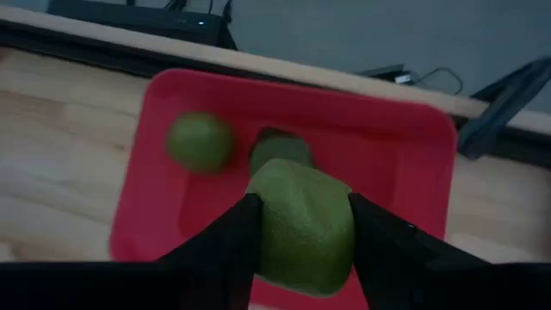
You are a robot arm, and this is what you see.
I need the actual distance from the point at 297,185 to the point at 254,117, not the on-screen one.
0.133 m

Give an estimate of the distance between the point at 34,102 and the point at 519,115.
0.405 m

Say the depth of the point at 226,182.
0.226 m

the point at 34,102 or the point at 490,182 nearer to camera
the point at 490,182

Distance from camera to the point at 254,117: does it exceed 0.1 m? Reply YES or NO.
YES

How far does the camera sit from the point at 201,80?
0.173 m

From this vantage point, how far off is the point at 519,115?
0.203 m

